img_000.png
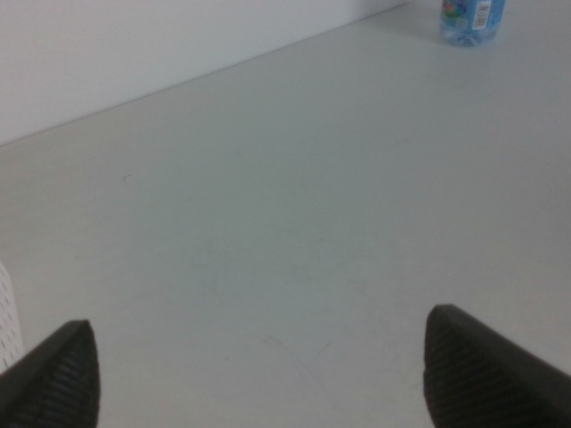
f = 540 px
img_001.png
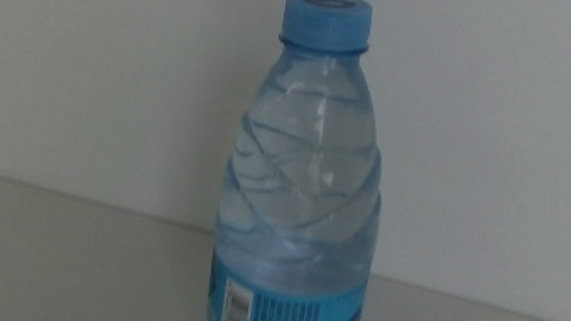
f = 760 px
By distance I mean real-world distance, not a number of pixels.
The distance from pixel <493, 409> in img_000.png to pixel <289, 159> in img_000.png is 446 mm.
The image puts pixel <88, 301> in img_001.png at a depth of 381 mm.
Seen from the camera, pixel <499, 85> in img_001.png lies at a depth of 382 mm.
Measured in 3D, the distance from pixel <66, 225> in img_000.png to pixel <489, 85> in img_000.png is 450 mm.
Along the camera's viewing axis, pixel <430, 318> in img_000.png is 117 mm out.
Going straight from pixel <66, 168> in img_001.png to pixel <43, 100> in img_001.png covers 45 mm.
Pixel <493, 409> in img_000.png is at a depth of 93 mm.
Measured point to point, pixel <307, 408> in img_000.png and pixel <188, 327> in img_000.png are 111 mm apart.
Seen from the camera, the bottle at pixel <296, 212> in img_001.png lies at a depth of 293 mm.
